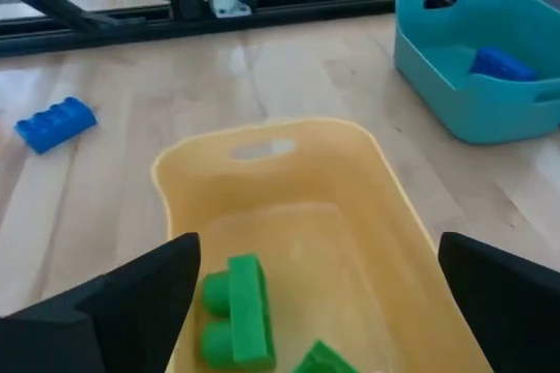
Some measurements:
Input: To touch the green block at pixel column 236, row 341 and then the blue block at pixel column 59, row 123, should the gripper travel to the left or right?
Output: Left.
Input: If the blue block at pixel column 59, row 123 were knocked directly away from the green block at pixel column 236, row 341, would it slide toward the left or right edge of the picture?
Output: Left.
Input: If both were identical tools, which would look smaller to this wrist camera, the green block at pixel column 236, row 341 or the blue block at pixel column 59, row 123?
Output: The blue block.
